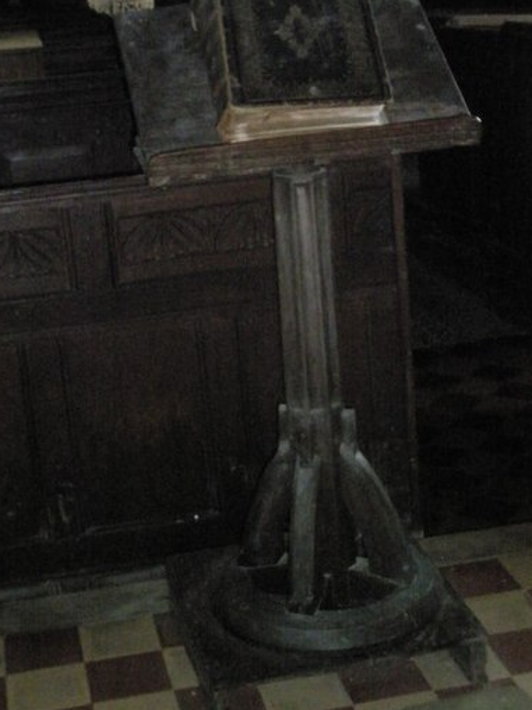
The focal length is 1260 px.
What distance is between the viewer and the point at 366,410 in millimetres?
3408

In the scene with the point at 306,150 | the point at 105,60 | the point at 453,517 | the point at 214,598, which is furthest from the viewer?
the point at 105,60

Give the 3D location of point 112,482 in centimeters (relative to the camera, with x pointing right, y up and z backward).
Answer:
(-40, -34, -332)

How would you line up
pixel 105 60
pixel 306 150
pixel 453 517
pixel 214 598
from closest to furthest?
pixel 306 150 < pixel 214 598 < pixel 453 517 < pixel 105 60

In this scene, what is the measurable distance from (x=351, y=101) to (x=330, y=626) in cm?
118

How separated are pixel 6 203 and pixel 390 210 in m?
0.98

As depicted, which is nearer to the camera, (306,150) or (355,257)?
(306,150)

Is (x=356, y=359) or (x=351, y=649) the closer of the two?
(x=351, y=649)

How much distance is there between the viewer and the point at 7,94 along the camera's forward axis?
175 inches

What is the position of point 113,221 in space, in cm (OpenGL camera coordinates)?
(-38, 33, -313)

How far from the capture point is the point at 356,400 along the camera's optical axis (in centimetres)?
339

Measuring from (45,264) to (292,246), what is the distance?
73cm

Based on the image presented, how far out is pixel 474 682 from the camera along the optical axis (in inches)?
114

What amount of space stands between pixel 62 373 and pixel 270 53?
1.16 meters

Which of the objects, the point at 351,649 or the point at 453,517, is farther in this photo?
the point at 453,517

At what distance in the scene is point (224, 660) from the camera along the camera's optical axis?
280 cm

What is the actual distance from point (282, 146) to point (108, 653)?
4.70 ft

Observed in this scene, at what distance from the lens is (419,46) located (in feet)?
8.78

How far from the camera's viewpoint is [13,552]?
10.8 feet

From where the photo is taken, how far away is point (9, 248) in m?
3.09

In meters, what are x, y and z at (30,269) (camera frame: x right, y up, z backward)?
(-0.58, 0.21, -3.12)

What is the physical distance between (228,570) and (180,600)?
5.3 inches

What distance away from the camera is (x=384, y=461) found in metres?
3.45
